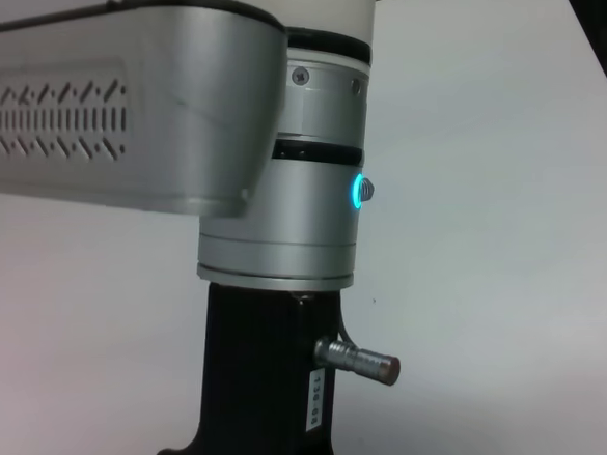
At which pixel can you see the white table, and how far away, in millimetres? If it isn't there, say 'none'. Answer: (513, 181), 511 millimeters
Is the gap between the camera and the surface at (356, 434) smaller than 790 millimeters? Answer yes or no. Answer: Yes
